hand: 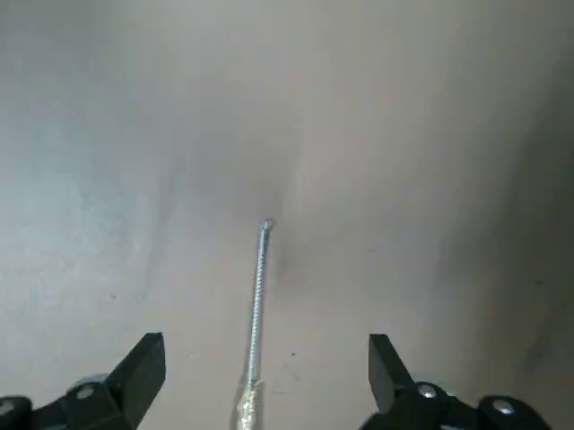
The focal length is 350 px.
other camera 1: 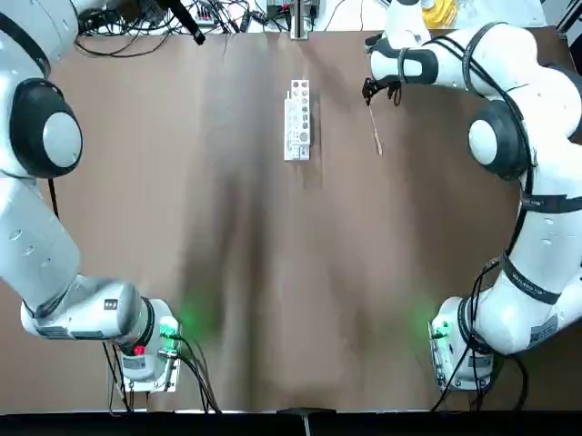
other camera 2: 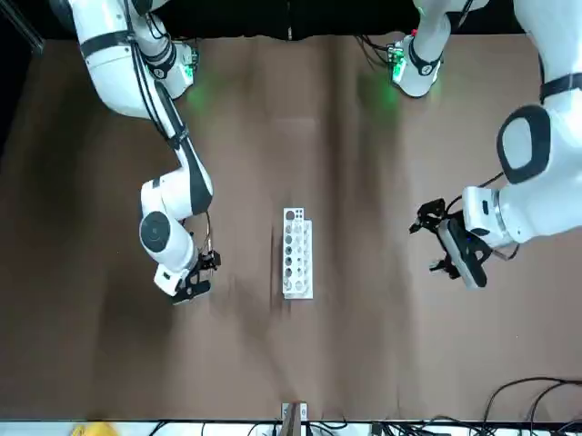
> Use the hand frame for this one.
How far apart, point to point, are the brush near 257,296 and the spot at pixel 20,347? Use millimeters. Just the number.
153
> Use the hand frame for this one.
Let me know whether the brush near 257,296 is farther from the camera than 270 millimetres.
Nope
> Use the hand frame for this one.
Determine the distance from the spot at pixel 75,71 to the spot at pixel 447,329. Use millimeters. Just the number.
261
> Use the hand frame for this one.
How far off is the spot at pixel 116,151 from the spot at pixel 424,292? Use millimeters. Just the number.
197
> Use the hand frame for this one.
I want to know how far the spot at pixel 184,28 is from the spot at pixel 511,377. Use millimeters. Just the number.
281
